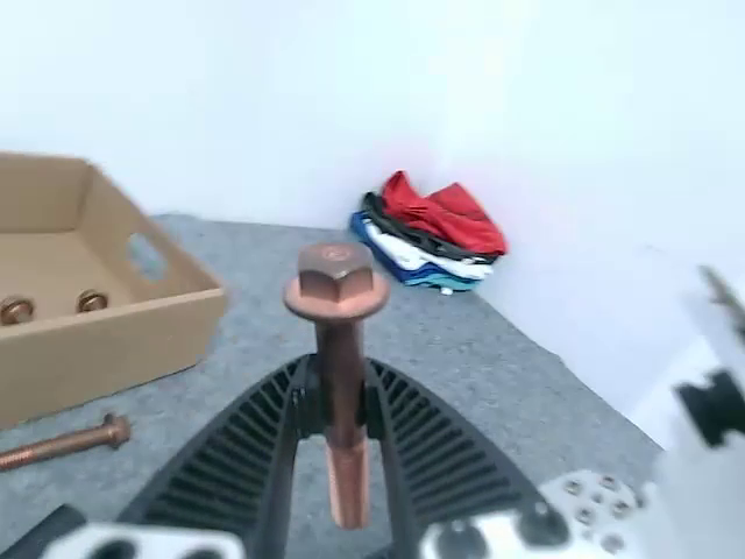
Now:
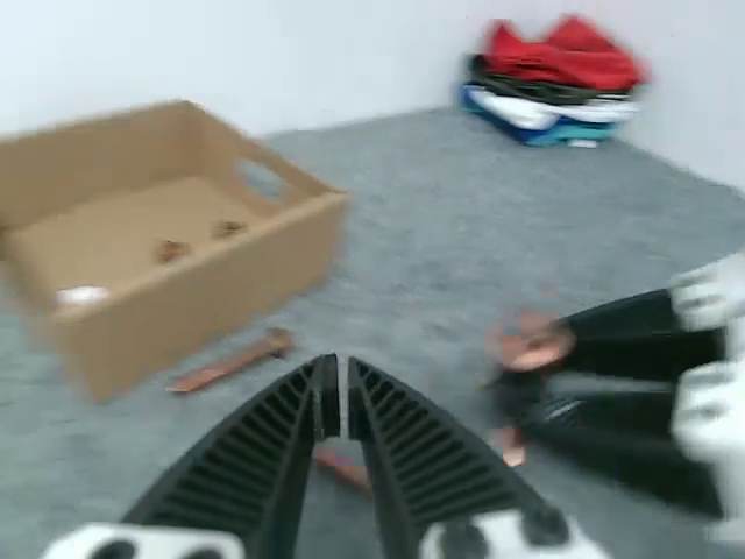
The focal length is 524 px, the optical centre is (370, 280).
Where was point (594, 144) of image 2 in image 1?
[457, 295]
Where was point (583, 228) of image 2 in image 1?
[436, 368]
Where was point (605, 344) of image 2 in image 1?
hidden
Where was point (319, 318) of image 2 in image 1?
[166, 410]
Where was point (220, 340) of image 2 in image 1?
[50, 416]
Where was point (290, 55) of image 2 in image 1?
[204, 149]
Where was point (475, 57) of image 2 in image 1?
[372, 196]
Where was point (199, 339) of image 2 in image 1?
[26, 411]
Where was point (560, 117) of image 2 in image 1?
[434, 265]
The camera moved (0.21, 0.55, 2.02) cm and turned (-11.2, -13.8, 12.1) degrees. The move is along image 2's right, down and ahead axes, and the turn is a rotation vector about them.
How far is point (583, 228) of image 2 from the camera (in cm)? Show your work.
In image 1: (436, 368)
Lens distortion: small
With the camera's turn undone = (436, 368) rotated by (11.2, 13.8, -12.1) degrees = (576, 237)
Shift in y = 237 - 228 = 9 px, too small to triangulate
Depth by eye: about 49.0 cm
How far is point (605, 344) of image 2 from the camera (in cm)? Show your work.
In image 1: hidden, so can't triangulate
Depth by eye: about 16.7 cm
